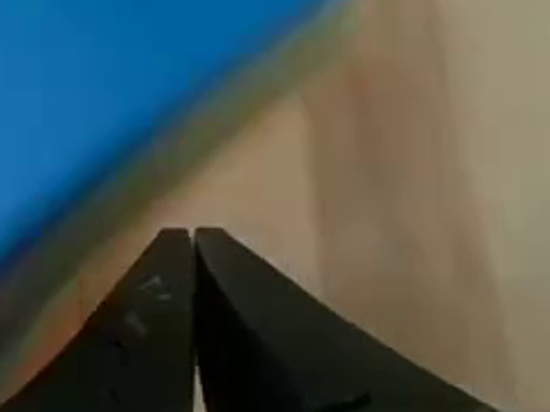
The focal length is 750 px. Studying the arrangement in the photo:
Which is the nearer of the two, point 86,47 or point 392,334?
point 86,47

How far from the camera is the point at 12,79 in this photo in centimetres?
7.1

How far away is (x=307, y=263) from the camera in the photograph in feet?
0.409

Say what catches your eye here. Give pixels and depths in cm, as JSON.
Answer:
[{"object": "stacked handles", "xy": [12, 90], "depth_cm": 7.1}]

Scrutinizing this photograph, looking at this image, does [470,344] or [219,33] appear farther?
[470,344]

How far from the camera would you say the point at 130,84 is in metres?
0.072

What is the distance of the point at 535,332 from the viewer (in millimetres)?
118

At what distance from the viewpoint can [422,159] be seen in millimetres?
124

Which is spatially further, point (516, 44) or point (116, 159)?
point (516, 44)

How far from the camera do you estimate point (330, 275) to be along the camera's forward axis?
0.407ft

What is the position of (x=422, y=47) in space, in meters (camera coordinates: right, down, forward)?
(0.023, -0.026, 0.126)

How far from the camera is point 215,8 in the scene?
2.90 inches

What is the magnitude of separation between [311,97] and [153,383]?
2.91 inches

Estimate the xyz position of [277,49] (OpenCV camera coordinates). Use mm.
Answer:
(0, -16, 77)

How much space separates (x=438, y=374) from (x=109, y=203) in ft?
0.210

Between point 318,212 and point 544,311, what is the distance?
0.035 metres

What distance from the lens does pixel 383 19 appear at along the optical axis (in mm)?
127
